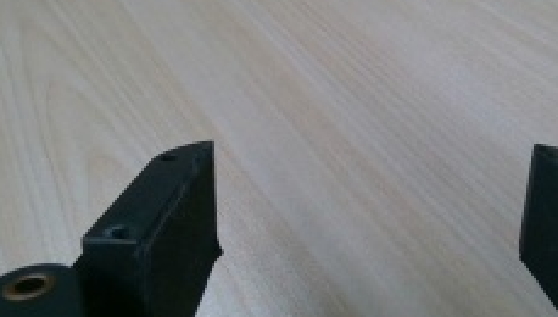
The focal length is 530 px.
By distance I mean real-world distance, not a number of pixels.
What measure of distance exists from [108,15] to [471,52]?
13.8 cm

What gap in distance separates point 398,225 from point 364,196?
0.041 feet

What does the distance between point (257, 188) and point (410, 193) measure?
0.043 meters

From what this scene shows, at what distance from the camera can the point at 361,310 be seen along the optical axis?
12.7 cm

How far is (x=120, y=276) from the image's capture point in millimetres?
69

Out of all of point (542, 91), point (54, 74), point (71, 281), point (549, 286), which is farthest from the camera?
point (54, 74)

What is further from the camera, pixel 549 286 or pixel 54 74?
pixel 54 74

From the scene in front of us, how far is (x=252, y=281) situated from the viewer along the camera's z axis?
13.9 cm

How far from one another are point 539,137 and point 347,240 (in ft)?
0.193

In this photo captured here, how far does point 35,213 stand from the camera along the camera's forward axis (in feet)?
0.555

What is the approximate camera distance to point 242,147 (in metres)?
0.162

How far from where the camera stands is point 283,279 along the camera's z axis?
13.7 cm

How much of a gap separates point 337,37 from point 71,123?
0.094 meters

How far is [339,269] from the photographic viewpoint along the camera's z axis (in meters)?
0.134

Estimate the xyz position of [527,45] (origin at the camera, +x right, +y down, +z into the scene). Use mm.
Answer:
(75, -34, 153)

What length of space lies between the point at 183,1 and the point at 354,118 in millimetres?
90

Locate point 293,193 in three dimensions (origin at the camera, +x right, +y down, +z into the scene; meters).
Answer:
(0.004, 0.010, 0.149)

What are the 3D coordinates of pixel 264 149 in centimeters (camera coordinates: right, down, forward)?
(-0.4, -0.3, 15.9)

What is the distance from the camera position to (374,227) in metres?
0.137

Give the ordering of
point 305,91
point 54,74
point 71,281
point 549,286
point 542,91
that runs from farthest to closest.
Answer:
point 54,74 > point 305,91 > point 542,91 > point 549,286 > point 71,281

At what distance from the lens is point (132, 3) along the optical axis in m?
0.211

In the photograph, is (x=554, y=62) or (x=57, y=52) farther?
(x=57, y=52)

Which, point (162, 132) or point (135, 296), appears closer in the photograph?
point (135, 296)
